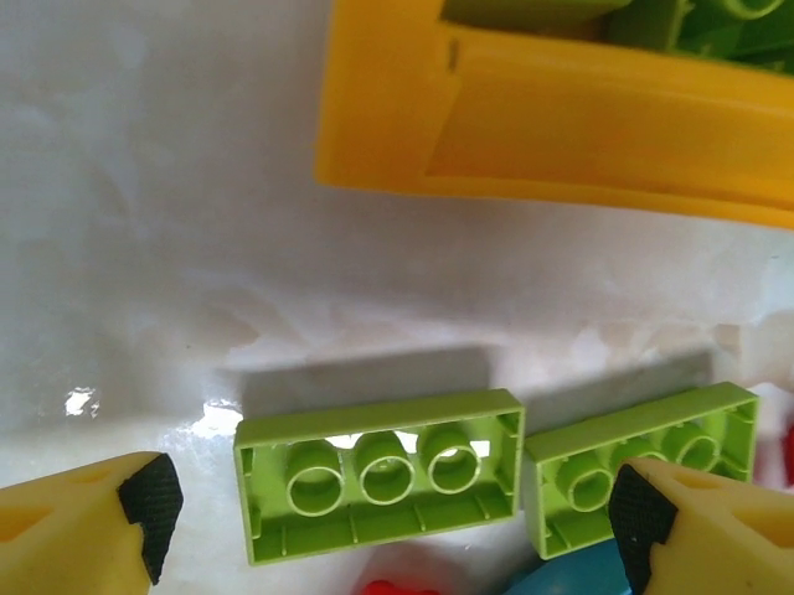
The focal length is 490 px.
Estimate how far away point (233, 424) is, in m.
0.111
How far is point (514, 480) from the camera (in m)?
0.115
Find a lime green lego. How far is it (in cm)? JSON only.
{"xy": [331, 480], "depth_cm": 11.0}
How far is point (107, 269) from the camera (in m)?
0.096
